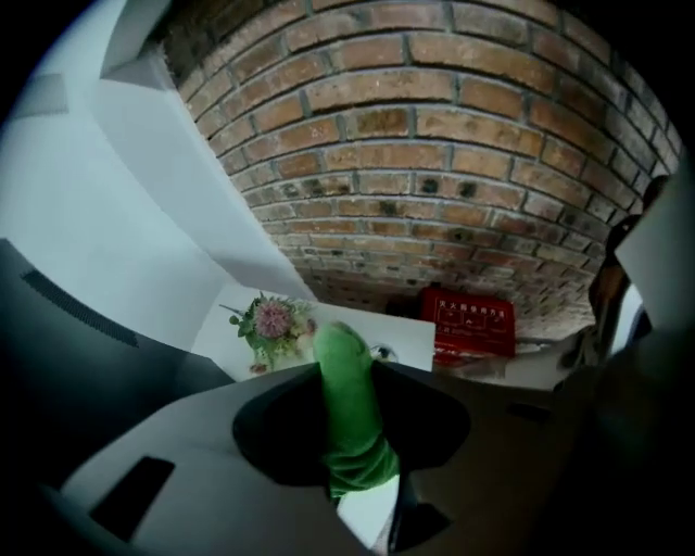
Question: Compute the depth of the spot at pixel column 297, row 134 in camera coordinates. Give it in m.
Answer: 0.254m

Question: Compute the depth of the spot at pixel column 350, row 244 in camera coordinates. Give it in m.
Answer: 0.498m

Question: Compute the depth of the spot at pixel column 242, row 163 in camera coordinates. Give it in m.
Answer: 0.325m

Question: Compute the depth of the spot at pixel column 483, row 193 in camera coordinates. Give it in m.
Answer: 0.252m

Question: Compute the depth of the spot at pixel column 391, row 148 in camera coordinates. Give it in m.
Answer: 0.244m

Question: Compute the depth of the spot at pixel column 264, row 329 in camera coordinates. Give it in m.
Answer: 0.264m

